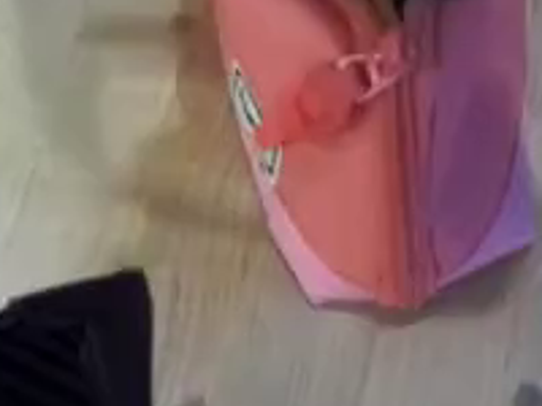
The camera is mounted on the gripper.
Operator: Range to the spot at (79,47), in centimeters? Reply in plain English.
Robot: Measured from the camera, the spot at (79,47) is 38.2 centimeters away.
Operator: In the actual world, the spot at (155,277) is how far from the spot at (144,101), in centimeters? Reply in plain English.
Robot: A straight line from the spot at (155,277) to the spot at (144,101) would be 7.2 centimeters long.
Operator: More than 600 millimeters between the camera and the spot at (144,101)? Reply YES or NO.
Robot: NO
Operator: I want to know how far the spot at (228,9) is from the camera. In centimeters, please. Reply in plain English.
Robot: From the lens, the spot at (228,9) is about 30.9 centimeters away.
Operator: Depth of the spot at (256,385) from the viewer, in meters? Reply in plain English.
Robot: The range from the camera to the spot at (256,385) is 0.317 meters.
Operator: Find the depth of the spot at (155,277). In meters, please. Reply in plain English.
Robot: The spot at (155,277) sits 0.336 meters from the camera.
